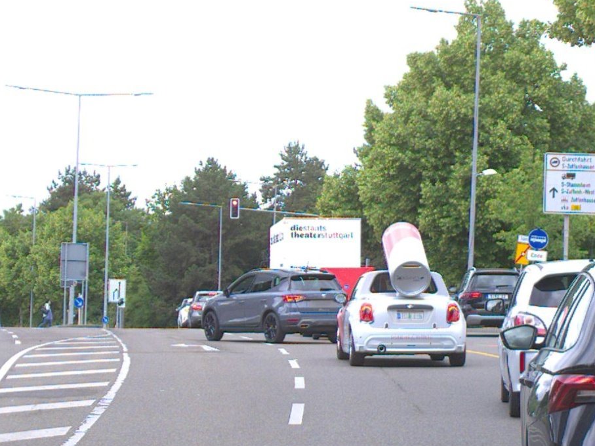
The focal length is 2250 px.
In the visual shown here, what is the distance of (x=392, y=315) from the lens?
3245cm

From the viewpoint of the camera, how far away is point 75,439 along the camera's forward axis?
18.1 meters

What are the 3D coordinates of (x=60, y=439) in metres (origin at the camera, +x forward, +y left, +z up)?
(18.11, 1.91, -1.73)

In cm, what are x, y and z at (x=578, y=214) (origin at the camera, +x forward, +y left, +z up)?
(7118, -889, 28)

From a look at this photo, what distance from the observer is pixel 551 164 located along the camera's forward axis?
72634 mm

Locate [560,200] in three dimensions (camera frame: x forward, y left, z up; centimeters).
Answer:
(6521, -763, 65)

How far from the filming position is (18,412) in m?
21.5

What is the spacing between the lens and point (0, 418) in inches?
806

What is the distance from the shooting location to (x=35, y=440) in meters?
18.1

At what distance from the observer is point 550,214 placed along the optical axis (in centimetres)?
7208

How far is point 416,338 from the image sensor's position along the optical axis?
106ft

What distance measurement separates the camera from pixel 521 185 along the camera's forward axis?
72.5 meters
